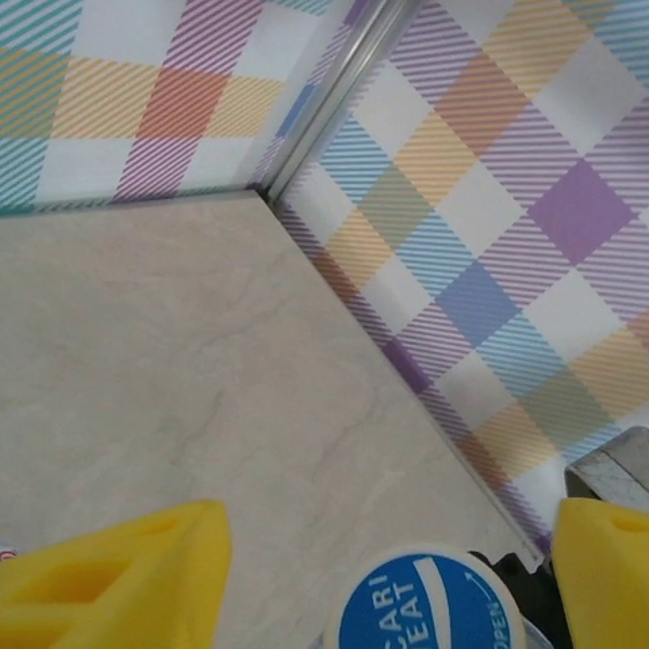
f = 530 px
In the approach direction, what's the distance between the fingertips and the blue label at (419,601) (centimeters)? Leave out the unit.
2.6
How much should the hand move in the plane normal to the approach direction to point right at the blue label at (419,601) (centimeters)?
0.8 to the right and 5.4 down
